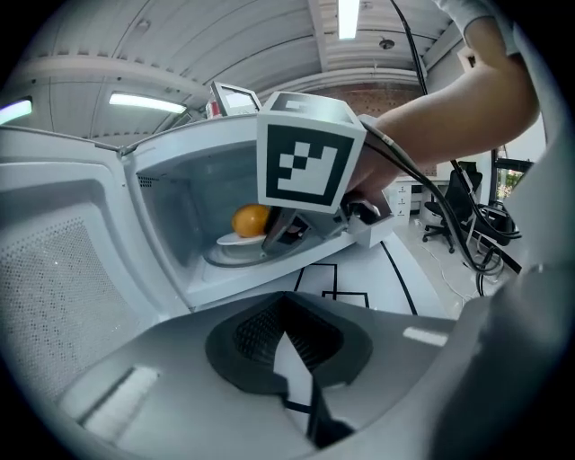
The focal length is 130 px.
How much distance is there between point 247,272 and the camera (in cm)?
20.0

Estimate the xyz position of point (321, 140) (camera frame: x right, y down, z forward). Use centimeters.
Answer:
(1.9, -4.9, 6.7)

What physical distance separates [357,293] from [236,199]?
39.0cm

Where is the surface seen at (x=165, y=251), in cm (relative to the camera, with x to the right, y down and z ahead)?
(-16.2, 3.0, 14.6)

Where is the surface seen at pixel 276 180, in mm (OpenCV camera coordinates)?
(-7, -33, 88)

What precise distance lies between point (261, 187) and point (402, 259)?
0.287 metres

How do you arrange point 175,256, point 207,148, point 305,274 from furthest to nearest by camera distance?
point 305,274
point 175,256
point 207,148

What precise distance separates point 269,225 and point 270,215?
0.055ft

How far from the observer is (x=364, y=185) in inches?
5.33

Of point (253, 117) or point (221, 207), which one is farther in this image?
point (221, 207)

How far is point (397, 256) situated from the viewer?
0.227m

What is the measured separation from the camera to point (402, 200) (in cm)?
170.3

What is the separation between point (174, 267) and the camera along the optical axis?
0.157 meters

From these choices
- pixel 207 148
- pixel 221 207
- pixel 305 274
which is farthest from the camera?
pixel 221 207

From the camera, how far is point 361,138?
62mm

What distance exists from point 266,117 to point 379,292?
0.241m

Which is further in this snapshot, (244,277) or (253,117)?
(244,277)

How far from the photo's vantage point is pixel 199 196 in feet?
1.159

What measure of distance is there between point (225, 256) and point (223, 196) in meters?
0.219

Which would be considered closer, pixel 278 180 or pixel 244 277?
pixel 278 180

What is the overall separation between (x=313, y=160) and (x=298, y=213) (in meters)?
0.085

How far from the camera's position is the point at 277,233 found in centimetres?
17.6

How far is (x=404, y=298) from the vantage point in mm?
144
